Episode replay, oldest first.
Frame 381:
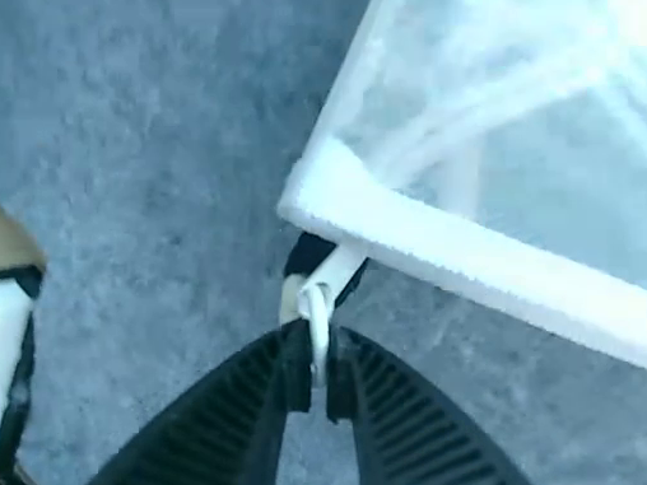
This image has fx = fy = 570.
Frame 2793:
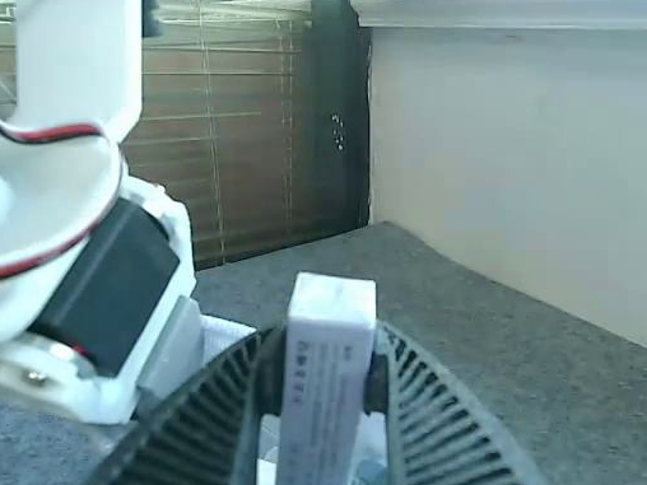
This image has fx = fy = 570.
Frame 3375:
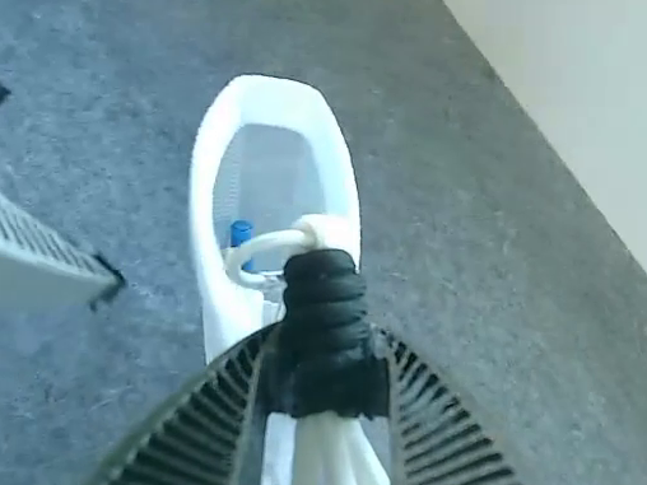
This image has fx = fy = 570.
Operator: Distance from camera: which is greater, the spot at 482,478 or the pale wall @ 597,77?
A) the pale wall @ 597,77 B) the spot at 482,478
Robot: A
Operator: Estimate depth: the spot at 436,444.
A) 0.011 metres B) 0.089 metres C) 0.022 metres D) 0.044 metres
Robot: B
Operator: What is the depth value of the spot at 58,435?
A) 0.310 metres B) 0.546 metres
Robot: A
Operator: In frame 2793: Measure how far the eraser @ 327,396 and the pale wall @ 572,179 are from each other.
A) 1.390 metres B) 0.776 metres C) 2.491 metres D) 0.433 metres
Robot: D
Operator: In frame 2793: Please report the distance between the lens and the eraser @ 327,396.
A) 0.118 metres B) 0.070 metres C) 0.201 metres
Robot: A
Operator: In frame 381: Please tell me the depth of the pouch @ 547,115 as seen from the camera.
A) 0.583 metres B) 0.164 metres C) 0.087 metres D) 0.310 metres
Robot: B
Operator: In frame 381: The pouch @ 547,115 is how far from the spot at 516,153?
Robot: 0.014 metres.
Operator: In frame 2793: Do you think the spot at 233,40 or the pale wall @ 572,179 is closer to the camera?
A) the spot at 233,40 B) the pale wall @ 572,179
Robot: B
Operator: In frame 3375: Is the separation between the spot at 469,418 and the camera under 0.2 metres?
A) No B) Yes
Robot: B
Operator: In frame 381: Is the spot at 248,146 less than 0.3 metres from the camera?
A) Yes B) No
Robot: A
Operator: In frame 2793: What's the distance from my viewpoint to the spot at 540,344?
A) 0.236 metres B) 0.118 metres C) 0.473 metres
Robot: C
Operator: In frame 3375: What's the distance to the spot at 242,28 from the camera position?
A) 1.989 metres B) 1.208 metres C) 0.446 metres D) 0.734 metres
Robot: C
